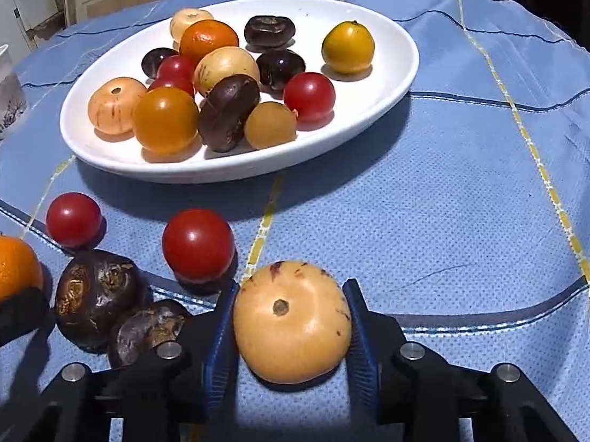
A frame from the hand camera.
Suppose the wrist-camera picture is spun 180 degrees. Of the dark fruit seen at 226,110 or the tan round fruit seen at 291,310, which ends up closer to the image's top?
[1] the tan round fruit [2] the dark fruit

[1]

In a re-render with exponential distance fog, which would show weaker contrast, the tan round fruit seen at 291,310 or the dark fruit seen at 226,110?
[1] the dark fruit [2] the tan round fruit

[1]

If a lamp at the camera lit two equally pale objects, which would get less light, the dark fruit seen at 226,110 or the tan round fruit seen at 291,310?
[1] the dark fruit [2] the tan round fruit

[1]

